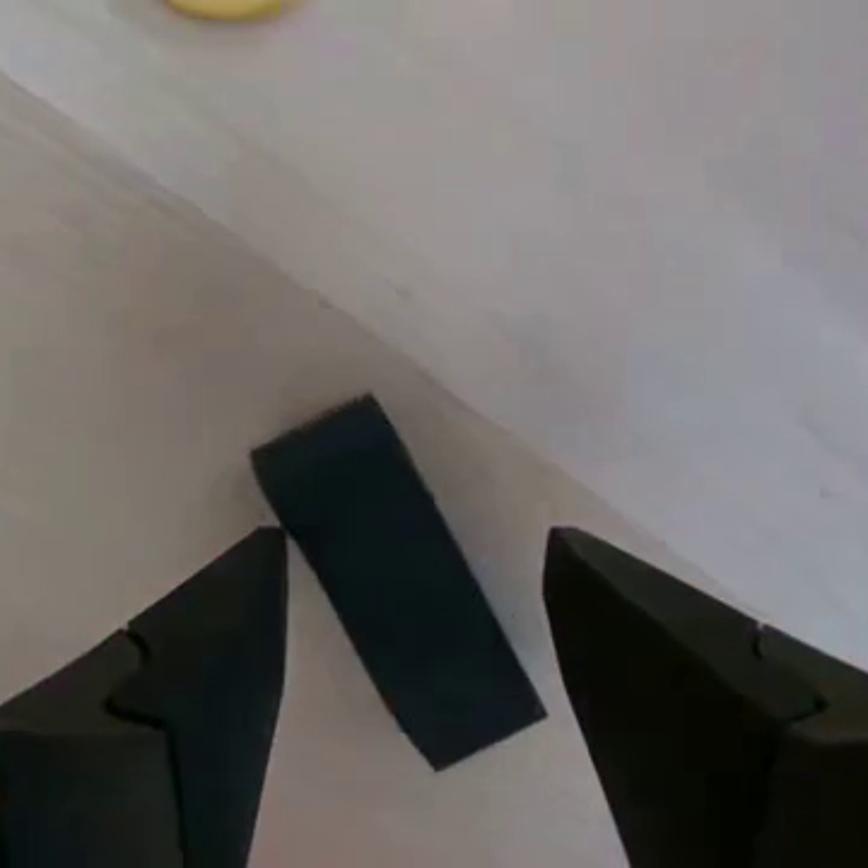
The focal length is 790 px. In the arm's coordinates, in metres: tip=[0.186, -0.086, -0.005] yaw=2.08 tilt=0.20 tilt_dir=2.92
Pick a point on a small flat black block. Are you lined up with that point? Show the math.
Small flat black block: pixel (394, 579)
Spot straight below the gripper: (424, 554)
Gap right in the picture ≈ -0.004 m
Gap up in the picture ≈ -0.003 m
Picture right, in the arm's axes = (cos(yaw), sin(yaw)) = (cos(2.08), sin(2.08)) = (-0.487, 0.873)
Picture up, in the arm's axes = (-sin(yaw), cos(yaw)) = (-0.873, -0.487)
Move = gap right × picture right + gap up × picture up = -0.004 × (-0.487, 0.873) + (-0.003) × (-0.873, -0.487) = (0.005, -0.002) m
New position = tip + move = (0.186, -0.086) + (0.005, -0.002) = (0.191, -0.088) m
Distance to move = √(0.005² + (-0.002)²) = 0.005 m
Lined up (within 0.02 m)? 0.005 < 0.02, so yes
